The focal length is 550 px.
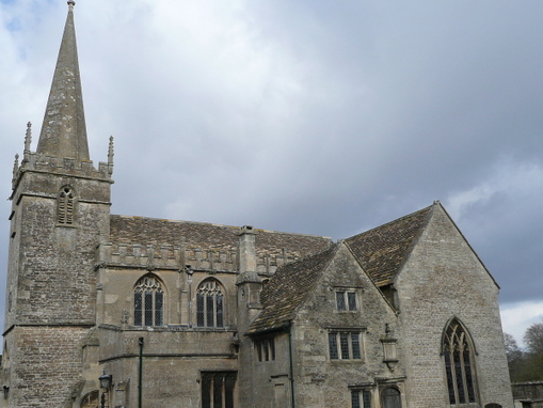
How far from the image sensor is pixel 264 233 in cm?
3895

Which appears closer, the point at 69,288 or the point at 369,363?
the point at 369,363

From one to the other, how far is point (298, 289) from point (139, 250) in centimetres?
1065

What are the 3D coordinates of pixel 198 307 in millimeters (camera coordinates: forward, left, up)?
(32358, 4277, -6078)

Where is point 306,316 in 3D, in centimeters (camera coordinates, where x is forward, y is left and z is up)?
(2346, -150, -480)

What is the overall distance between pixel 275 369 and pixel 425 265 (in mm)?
9472

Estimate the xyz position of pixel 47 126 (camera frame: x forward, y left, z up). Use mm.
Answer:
(34158, 13855, 4769)

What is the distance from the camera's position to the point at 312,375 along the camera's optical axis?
74.1ft

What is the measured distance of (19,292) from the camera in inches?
1147

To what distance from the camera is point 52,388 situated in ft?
93.3

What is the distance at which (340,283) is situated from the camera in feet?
81.7

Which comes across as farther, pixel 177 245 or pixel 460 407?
pixel 177 245

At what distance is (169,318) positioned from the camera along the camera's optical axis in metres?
31.3

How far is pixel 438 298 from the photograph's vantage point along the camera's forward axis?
27.7 m

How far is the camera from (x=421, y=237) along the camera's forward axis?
28243 mm

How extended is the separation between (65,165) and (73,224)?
371 cm

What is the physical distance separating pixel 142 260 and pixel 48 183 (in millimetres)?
7118

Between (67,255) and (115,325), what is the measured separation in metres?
5.88

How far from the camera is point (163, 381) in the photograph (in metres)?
24.1

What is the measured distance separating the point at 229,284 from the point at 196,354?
313 inches

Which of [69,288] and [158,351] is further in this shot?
[69,288]
